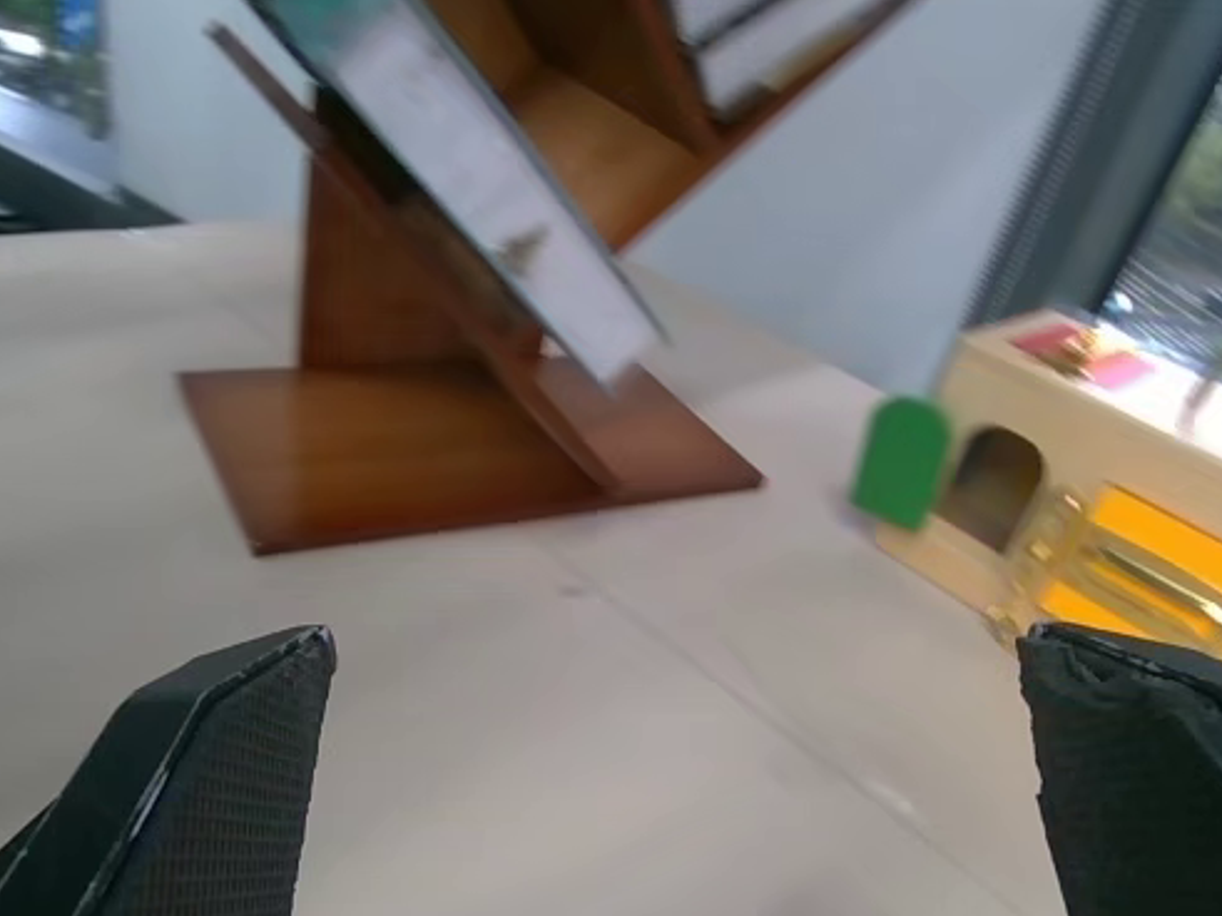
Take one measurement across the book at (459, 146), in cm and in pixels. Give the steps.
Actual span ≈ 4.0 cm
Opposite edges: (419, 184), (503, 107)
Apparent span = √((503 − 419)² + (184 − 107)²) = 114 px
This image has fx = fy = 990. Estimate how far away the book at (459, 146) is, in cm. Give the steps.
Depth = focal length × actual span ÷ apparent span = 990 × 4.0 ÷ 114 = 34.7 cm
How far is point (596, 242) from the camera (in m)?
0.40
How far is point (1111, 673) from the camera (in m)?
0.09
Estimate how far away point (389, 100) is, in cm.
32.6
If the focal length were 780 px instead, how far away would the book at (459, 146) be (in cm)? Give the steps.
Depth = focal length × actual span ÷ apparent span = 780 × 4.0 ÷ 114 = 27.4 cm
